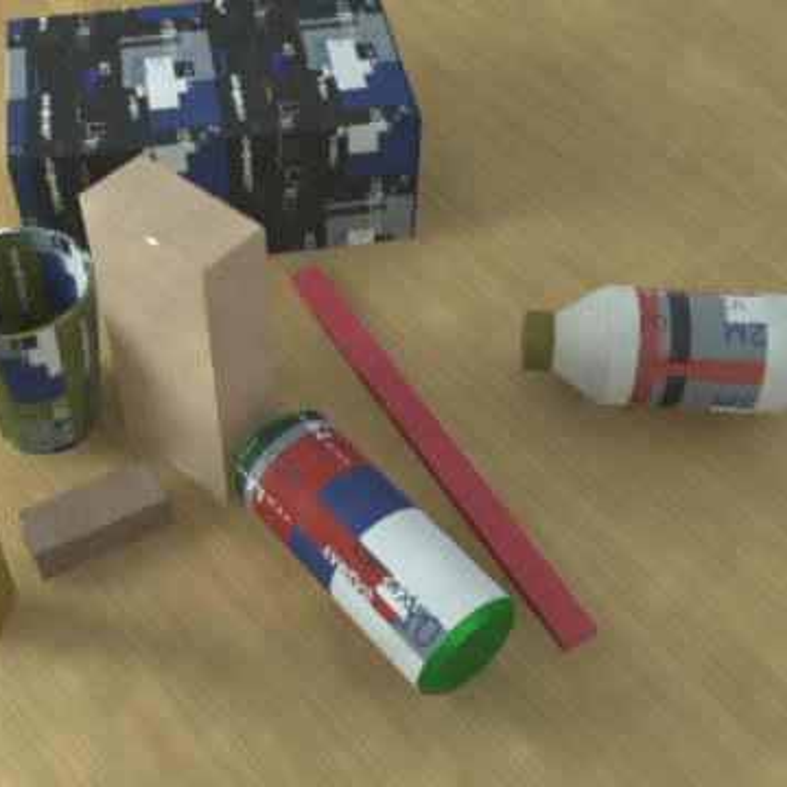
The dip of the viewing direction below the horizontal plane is 50°.
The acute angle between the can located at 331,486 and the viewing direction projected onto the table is 43°.
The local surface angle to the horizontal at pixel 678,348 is 43°.
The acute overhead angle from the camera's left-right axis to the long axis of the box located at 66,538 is 30°.
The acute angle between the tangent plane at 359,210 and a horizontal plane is 90°.
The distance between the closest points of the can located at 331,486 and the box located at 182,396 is 0.4 centimeters.
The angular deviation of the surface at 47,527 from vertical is 90°.
